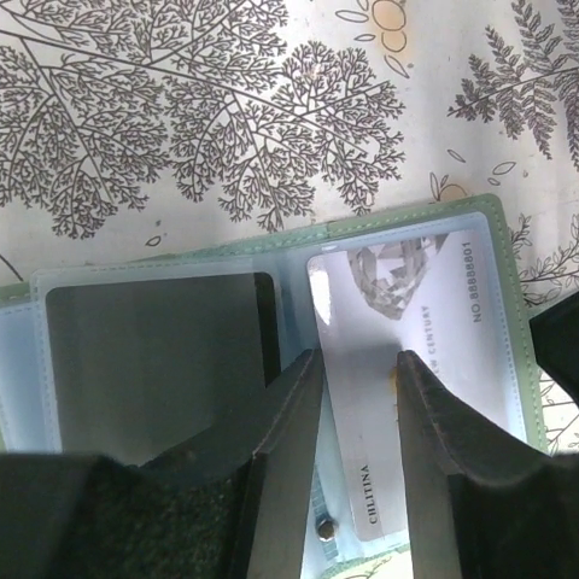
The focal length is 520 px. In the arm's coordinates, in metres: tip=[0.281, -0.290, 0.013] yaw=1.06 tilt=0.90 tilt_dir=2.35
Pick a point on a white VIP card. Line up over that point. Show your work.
White VIP card: pixel (405, 294)
Where the gripper would land: (359, 359)
Gap right in the image ~ 0.013 m
Gap up in the image ~ 0.019 m
Image right, in the arm's axes = (cos(yaw), sin(yaw)) = (cos(1.06), sin(1.06)) = (0.489, 0.872)
Image up, in the arm's axes = (-sin(yaw), cos(yaw)) = (-0.872, 0.489)
Move = gap right * image right + gap up * image up = 0.013 * (0.489, 0.872) + 0.019 * (-0.872, 0.489) = (-0.010, 0.021) m
Goal = tip + move = (0.281, -0.290) + (-0.010, 0.021) = (0.271, -0.269) m
Distance to move = sqrt((-0.010)**2 + 0.021**2) = 0.023 m
Lined up before the move (within 0.02 m)? 0.023 >= 0.02, so no
